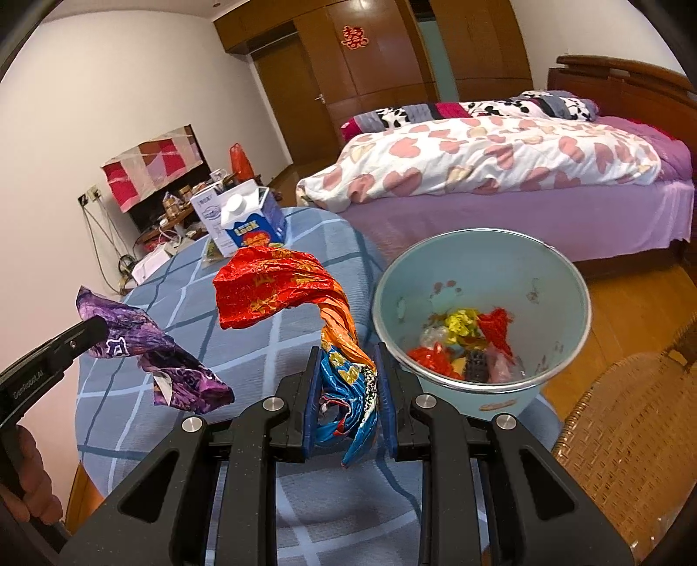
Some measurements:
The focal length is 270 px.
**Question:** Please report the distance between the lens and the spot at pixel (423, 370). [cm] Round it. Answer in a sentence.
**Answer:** Measured from the camera, the spot at pixel (423, 370) is 19 cm away.

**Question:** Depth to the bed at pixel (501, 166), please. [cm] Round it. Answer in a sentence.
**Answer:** The camera is separated from the bed at pixel (501, 166) by 61 cm.

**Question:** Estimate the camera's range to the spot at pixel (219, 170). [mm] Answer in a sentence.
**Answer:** Looking through the camera, the spot at pixel (219, 170) is about 1725 mm away.

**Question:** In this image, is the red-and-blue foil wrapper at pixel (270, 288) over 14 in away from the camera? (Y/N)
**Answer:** N

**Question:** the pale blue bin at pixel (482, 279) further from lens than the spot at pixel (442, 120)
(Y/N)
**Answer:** N

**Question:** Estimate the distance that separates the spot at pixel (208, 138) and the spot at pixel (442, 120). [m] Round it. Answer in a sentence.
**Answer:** The actual distance between the spot at pixel (208, 138) and the spot at pixel (442, 120) is close to 2.18 m.

